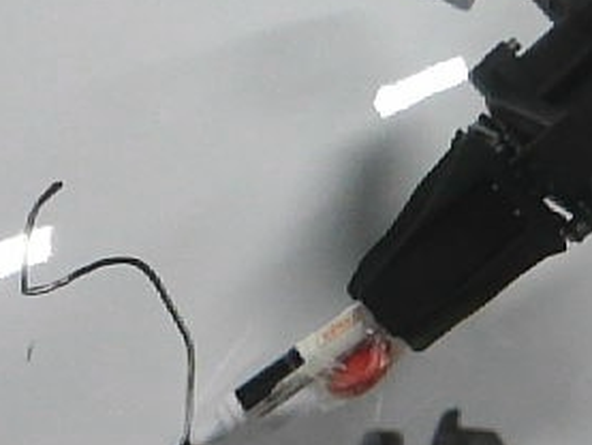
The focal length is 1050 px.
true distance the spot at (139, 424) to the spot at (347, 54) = 0.183 metres.
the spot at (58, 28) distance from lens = 0.411 metres.
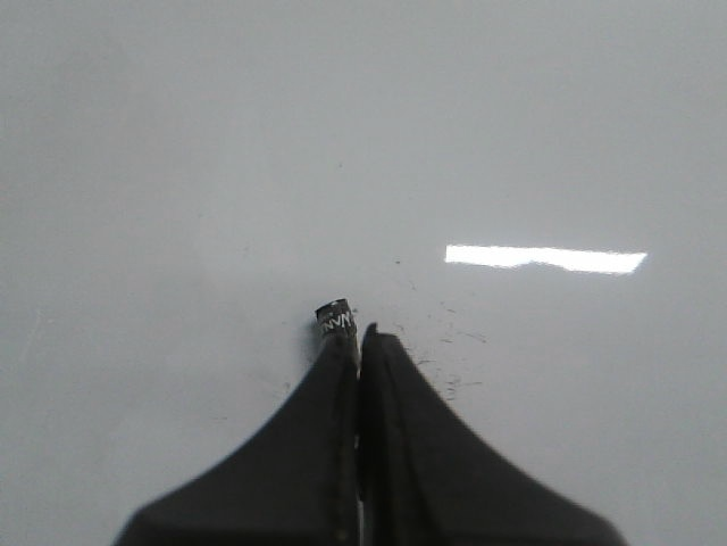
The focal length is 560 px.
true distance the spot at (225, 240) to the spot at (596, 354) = 0.234 metres.
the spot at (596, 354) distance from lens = 0.332 metres.
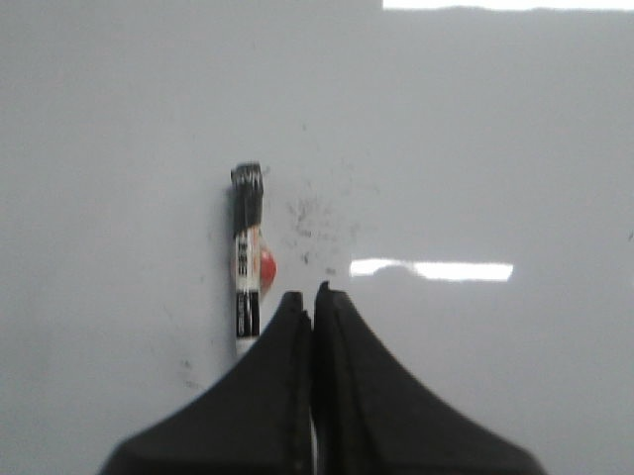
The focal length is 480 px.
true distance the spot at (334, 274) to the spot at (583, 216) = 0.183 metres.
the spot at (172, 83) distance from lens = 0.353 metres.
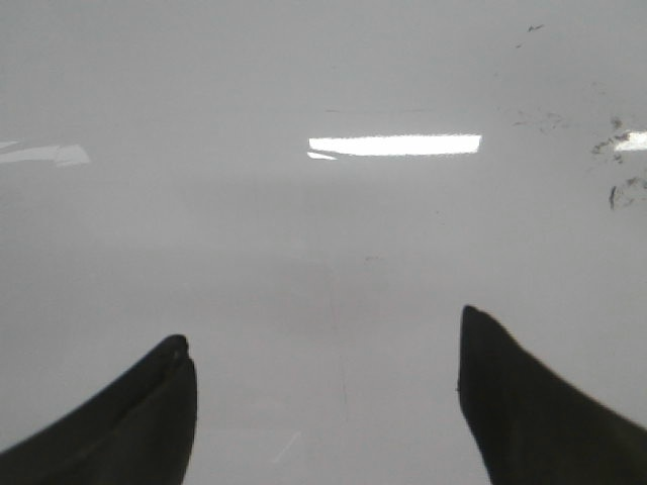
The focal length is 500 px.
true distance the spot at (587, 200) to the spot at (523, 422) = 0.282 metres.
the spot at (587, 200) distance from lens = 0.325 metres.
